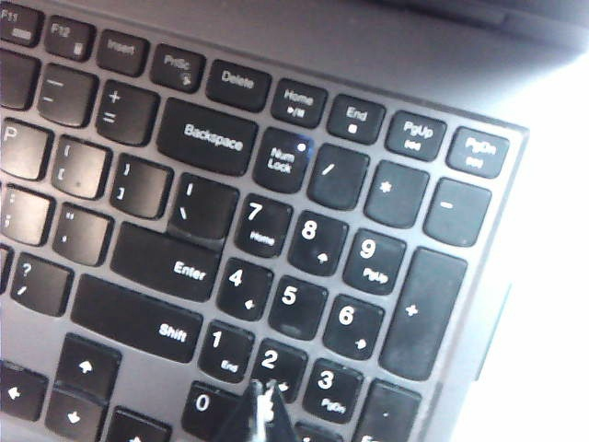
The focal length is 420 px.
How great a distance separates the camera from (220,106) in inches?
4.53

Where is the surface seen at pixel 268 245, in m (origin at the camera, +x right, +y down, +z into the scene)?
(-0.009, 0.007, 0.115)

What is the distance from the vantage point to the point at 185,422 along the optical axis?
12.2 cm

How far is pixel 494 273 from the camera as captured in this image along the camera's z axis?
107mm

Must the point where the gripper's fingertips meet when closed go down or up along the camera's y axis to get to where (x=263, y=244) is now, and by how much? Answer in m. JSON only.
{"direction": "up", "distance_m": 0.030}

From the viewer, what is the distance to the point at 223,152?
4.52 inches

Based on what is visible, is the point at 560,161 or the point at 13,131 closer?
the point at 560,161

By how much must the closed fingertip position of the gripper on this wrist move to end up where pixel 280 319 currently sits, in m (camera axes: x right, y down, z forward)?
(0.004, -0.009, 0.020)

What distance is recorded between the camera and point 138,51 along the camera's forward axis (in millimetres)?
117

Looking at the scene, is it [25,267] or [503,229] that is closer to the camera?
[503,229]

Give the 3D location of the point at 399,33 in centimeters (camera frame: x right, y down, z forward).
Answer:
(2.5, -4.7, 10.6)

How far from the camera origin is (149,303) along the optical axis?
121 mm

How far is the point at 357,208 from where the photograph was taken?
11.1 cm

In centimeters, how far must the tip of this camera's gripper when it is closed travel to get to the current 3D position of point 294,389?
2.4

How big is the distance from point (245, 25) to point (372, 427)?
0.372 feet

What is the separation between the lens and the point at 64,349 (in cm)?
12.6

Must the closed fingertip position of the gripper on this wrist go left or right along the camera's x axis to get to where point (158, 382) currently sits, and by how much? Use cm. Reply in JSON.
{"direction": "left", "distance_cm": 3.2}

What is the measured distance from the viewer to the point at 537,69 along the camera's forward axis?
0.102 m

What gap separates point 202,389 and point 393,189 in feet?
0.256

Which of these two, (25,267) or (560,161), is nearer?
(560,161)

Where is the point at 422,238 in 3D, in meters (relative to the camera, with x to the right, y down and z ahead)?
(0.032, 0.005, 0.109)

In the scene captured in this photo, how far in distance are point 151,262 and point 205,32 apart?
66mm

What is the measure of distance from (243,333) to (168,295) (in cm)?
2.5

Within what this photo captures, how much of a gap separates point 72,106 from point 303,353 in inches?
3.78

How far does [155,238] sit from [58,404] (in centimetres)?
6.1
